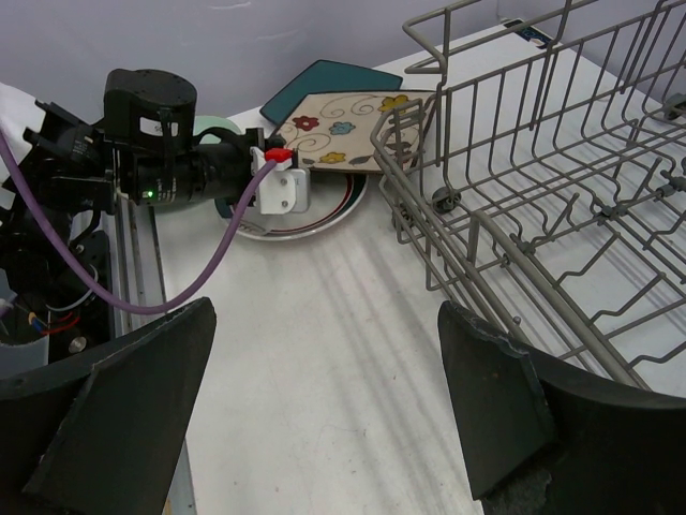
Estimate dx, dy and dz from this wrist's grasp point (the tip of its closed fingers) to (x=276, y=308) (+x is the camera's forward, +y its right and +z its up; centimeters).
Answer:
(31.1, -6.7, -3.2)

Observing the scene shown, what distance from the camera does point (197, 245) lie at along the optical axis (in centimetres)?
53.2

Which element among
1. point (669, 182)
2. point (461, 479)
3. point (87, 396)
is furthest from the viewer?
point (669, 182)

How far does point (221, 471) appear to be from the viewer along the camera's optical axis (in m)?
0.367

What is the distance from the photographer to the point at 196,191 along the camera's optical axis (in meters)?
0.406

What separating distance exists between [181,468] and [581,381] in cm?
38.5

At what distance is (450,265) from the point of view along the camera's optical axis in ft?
0.983

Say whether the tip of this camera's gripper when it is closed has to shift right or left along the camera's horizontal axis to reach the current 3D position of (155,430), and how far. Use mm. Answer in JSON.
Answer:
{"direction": "left", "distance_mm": 40}

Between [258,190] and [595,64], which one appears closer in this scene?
[258,190]

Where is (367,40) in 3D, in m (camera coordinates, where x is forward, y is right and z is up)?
(0.733, 0.042, 0.392)

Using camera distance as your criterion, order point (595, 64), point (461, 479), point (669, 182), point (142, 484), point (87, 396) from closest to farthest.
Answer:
point (87, 396), point (142, 484), point (461, 479), point (669, 182), point (595, 64)

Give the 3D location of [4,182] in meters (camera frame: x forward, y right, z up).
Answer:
(0.369, -0.301, 0.072)

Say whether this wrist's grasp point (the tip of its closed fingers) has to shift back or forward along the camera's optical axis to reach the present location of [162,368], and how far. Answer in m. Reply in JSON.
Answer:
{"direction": "back", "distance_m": 0.043}

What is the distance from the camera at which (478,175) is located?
538 millimetres

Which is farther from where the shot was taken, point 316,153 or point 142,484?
point 316,153

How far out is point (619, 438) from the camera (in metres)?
0.055

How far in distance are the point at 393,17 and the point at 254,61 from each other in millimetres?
255

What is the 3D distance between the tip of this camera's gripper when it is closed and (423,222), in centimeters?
19.3

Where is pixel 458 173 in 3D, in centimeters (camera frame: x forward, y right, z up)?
(54.5, 14.9, 11.7)

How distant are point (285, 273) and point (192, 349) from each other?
361mm

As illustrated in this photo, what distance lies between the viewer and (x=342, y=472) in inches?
13.90

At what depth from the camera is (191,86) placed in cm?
36.5

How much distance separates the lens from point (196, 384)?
13.2 centimetres

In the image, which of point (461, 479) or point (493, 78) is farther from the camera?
point (493, 78)

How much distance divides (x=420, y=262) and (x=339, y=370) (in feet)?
0.500

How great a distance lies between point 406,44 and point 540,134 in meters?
0.341

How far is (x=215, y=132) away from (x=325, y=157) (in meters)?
0.148
